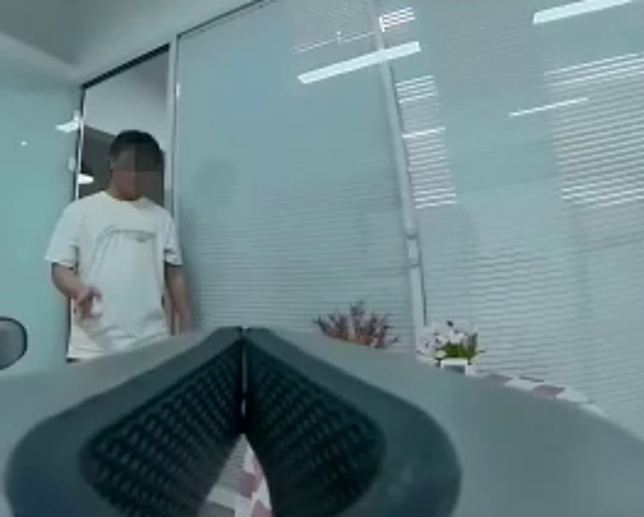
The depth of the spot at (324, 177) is 1.38m.
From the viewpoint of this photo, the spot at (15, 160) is 1.56m away.
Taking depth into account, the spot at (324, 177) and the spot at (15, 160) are 1.69m apart.
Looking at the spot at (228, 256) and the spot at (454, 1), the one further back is the spot at (228, 256).
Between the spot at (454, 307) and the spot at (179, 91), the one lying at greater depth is the spot at (179, 91).
